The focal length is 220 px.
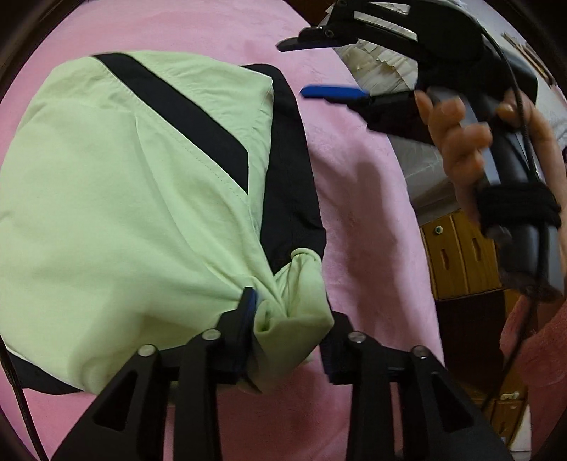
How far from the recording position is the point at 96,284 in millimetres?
77

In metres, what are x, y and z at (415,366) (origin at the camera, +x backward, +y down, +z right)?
(-0.049, 0.037, 0.039)

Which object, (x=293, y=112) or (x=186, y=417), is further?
(x=293, y=112)

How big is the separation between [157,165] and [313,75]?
26.4 cm

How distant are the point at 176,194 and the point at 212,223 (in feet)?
0.090

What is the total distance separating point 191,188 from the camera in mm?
118

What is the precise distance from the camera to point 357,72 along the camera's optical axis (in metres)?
0.808

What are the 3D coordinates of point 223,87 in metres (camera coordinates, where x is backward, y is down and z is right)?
(-0.149, -0.130, -0.050)

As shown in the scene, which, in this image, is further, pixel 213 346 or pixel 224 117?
pixel 224 117

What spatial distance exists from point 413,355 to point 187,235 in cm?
11.4

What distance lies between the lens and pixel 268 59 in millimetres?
222

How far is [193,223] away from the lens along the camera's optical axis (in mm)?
113

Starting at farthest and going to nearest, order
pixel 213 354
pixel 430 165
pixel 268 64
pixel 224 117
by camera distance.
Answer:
pixel 430 165
pixel 268 64
pixel 224 117
pixel 213 354

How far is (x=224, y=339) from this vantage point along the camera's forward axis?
0.222 feet

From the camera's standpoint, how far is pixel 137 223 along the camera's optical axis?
96 mm

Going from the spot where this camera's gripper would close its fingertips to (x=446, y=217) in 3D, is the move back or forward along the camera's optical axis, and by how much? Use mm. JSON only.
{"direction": "forward", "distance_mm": 631}

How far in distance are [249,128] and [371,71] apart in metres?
1.037

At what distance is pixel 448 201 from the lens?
784 mm

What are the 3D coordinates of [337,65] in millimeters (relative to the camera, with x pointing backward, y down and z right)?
(-308, -333, 104)

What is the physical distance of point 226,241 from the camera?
0.118m

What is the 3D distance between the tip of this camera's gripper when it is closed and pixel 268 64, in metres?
0.278

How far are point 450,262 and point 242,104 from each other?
0.971m

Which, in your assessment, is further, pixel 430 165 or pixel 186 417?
pixel 430 165

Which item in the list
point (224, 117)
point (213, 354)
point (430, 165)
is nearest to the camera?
point (213, 354)

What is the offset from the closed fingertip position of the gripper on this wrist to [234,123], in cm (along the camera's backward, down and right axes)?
(-1.7, -12.5, -3.7)

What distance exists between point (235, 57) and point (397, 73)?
911mm

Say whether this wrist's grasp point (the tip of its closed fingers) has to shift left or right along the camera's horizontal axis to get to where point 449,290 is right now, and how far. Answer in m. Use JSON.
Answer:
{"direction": "right", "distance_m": 0.717}
